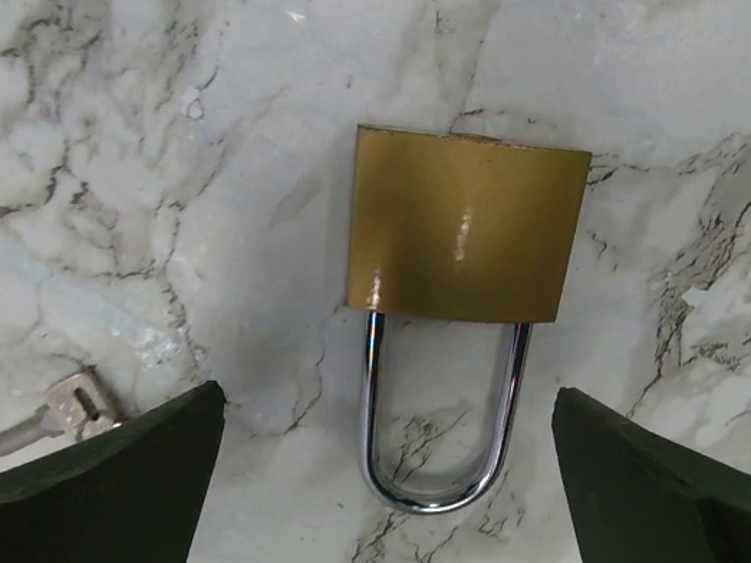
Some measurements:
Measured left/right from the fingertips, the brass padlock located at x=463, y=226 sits 18 millimetres right.
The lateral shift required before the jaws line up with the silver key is 89 millimetres left.
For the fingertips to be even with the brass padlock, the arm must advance 23 millimetres.
